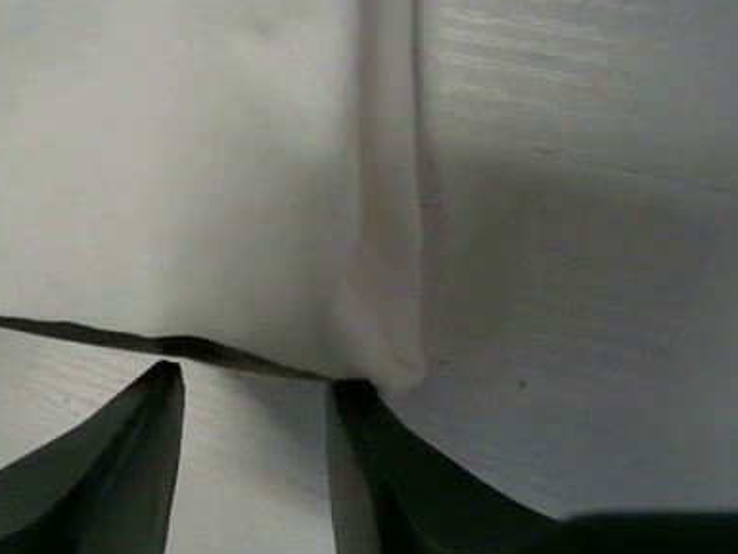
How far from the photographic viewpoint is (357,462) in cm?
9.7

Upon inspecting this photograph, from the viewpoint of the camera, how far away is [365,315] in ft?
0.431

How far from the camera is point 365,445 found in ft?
0.329

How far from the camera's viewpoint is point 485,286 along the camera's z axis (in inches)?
4.80

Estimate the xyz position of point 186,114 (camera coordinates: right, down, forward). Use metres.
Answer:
(-0.031, -0.027, 0.124)

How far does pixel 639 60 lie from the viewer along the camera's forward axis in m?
0.097

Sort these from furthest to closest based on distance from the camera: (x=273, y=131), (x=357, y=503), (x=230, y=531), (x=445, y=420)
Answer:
(x=230, y=531) > (x=445, y=420) > (x=273, y=131) > (x=357, y=503)

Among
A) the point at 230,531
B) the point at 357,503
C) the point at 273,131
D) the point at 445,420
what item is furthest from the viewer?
the point at 230,531

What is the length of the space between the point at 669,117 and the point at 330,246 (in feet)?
0.177

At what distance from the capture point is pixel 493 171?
111 mm

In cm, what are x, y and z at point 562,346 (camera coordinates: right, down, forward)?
(3.0, 1.1, 12.3)

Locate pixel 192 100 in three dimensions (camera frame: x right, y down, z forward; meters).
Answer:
(-0.029, -0.029, 0.123)

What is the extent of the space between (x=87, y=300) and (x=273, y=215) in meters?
0.058

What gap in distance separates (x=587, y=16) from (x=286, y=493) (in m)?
0.121

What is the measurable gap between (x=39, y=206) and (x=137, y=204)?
2.7cm

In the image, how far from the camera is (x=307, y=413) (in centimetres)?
15.4

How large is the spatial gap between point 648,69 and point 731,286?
1.28 inches

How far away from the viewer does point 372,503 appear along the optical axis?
82 mm

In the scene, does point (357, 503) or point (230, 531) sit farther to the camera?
point (230, 531)

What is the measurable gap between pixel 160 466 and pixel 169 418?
0.41 inches

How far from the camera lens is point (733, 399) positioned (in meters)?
0.117

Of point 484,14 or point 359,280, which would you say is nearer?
point 484,14
